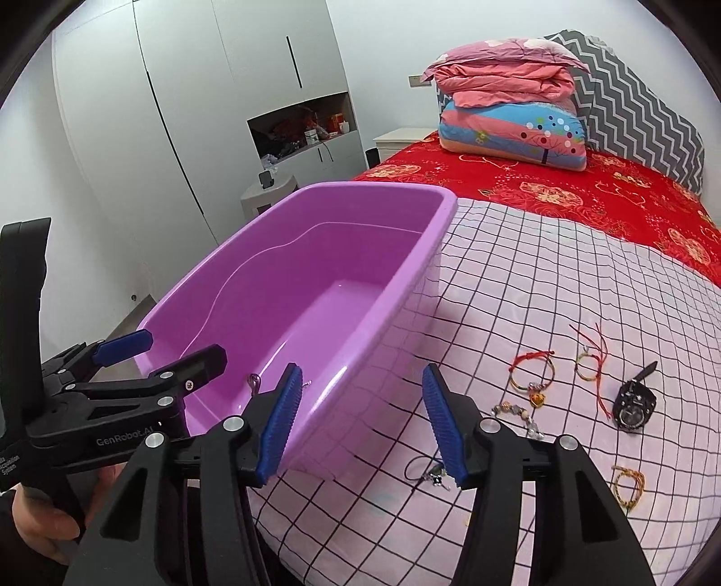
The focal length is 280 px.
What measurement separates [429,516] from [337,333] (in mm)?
293

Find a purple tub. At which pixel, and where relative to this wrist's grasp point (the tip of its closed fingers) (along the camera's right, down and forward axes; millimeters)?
[420, 271], offset (44, -65, 83)

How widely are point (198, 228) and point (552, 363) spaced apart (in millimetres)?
1730

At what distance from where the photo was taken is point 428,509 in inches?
9.09

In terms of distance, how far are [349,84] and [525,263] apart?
2.28 metres

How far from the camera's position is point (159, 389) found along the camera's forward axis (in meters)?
0.10

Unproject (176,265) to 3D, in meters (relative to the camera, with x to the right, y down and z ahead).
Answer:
(-1.094, -0.249, 1.359)

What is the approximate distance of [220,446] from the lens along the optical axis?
0.223 ft

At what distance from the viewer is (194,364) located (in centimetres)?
12.6

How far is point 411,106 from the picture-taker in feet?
5.60

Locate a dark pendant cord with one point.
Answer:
(428,473)

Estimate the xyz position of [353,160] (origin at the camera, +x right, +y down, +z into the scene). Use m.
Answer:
(-0.073, -1.292, 2.201)

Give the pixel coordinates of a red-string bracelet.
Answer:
(590, 359)

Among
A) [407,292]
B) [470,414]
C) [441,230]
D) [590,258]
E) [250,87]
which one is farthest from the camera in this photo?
[250,87]

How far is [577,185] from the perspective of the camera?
697mm

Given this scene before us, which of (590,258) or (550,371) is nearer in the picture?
(550,371)

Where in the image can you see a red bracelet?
(531,377)

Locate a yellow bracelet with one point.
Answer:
(628,484)

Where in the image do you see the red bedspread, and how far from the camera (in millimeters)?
(585, 189), 669 millimeters

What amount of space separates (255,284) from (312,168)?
72.91 inches

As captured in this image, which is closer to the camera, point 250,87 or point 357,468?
point 357,468

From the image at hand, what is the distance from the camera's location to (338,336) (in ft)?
1.39

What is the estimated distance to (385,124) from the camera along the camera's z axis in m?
1.95
